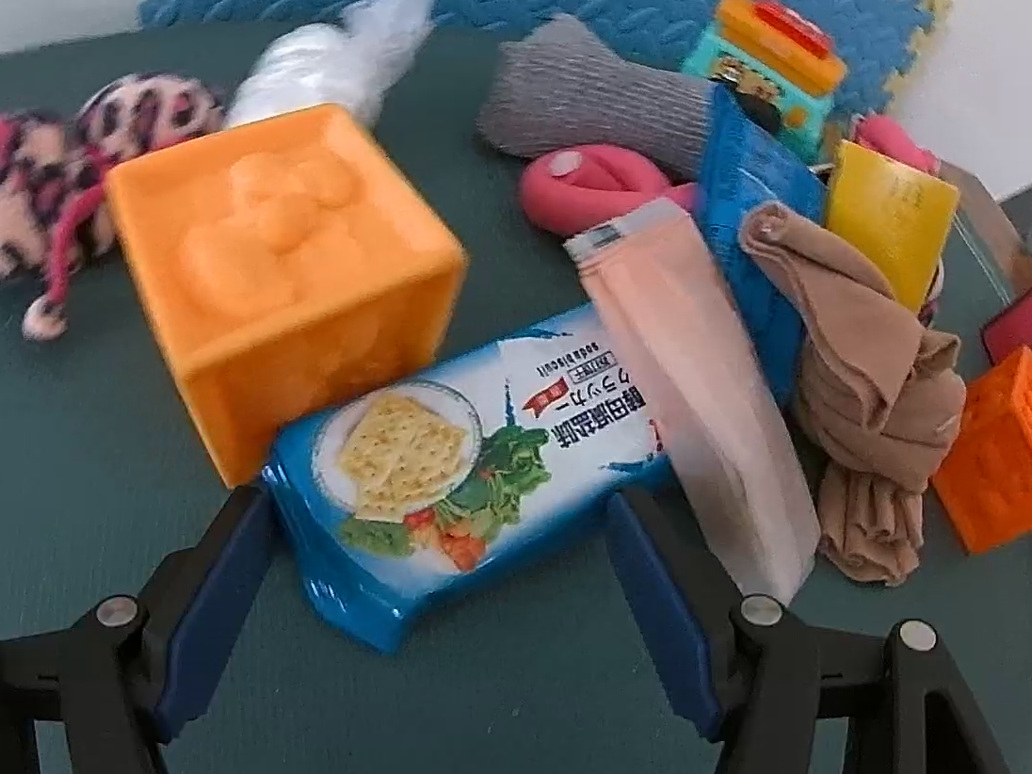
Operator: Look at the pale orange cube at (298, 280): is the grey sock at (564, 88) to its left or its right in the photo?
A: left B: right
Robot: B
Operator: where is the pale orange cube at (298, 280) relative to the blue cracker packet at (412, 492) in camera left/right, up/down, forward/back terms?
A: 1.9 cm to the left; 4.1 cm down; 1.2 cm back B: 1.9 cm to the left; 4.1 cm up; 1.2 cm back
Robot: B
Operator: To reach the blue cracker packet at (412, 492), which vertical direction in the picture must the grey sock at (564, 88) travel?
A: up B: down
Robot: B
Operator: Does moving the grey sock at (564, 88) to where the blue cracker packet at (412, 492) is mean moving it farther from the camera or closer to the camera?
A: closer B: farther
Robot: A
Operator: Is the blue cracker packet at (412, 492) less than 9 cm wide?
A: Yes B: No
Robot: A
